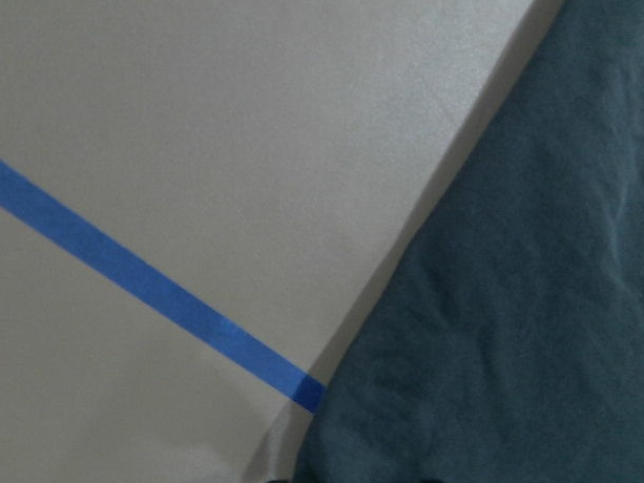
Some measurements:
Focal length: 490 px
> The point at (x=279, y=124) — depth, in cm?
15.3cm
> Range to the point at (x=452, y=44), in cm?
17.1cm
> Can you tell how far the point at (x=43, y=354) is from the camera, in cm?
13.6cm
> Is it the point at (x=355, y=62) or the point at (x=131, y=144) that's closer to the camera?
the point at (x=131, y=144)
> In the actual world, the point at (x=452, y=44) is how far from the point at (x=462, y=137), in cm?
3.2cm
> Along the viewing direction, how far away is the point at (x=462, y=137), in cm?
17.6cm
